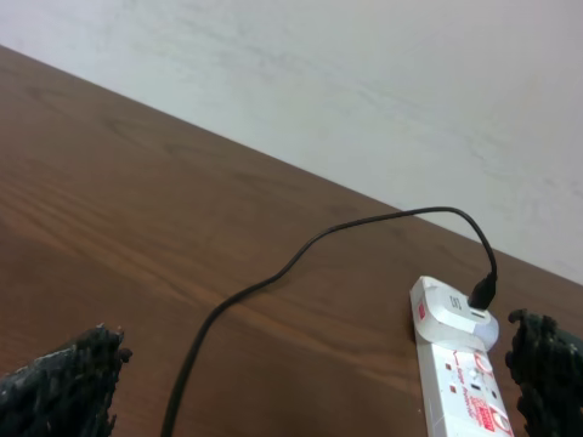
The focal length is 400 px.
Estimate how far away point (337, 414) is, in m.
0.274
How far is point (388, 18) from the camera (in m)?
0.513
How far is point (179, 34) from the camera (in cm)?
56.3
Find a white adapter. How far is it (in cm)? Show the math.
Position in the image: (456, 328)
Edges: (419, 362), (486, 353)
Apparent size = √((486 − 419)² + (362 − 353)²) = 68 px
Physical size ≈ 6.0 cm
Distance from the camera = focal length × physical size / apparent size = 400 × 6.0 / 68 = 35.3 cm
